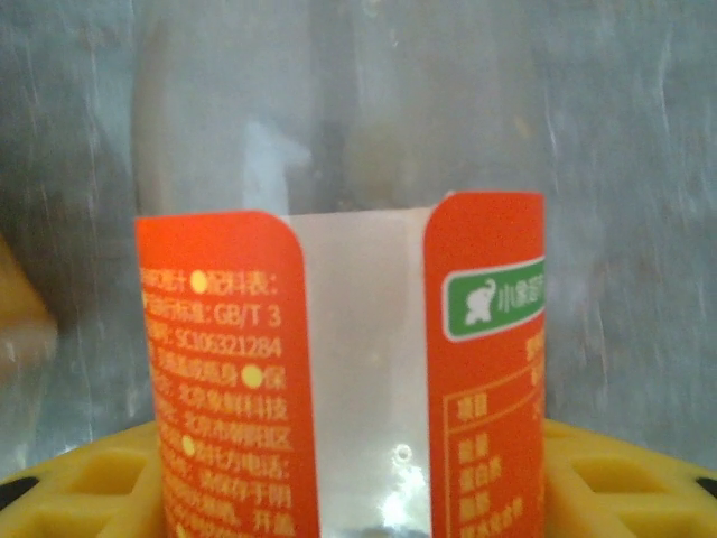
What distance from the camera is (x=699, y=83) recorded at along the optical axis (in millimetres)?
93

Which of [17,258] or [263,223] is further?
[17,258]

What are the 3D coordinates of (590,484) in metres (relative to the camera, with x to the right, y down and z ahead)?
(0.037, 0.035, 0.070)

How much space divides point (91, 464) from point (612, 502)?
7.7 cm

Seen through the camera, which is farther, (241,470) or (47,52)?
(47,52)

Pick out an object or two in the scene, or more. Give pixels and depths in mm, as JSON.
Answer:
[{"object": "orange-labelled bottle", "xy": [336, 371], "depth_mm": 47}]

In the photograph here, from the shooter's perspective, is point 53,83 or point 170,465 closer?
point 170,465

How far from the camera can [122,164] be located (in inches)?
4.11

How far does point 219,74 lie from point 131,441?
0.204 feet

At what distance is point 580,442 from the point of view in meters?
0.074

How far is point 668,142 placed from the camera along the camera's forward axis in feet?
0.309

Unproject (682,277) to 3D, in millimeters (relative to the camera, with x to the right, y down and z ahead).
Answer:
(71, 3, 97)

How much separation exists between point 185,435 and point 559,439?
0.061 meters

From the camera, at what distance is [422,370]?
0.154 ft

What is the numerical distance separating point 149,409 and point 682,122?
0.141 m

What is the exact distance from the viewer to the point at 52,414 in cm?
11.3

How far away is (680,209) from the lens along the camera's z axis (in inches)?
3.75

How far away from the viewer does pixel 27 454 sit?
4.49 inches
